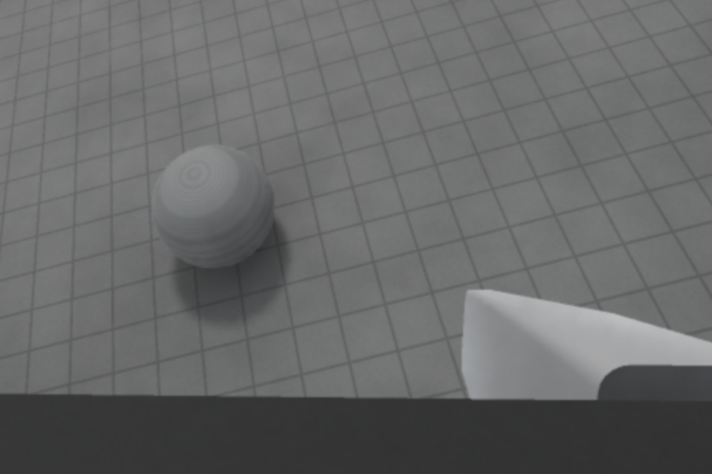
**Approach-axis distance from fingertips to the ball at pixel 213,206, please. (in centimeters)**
9.3 cm

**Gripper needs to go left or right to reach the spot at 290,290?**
right

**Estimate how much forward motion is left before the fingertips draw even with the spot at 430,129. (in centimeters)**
14.4 cm

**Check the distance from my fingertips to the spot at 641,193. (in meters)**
0.178 m

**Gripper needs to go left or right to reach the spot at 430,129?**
right

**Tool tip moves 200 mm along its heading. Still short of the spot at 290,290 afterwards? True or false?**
false

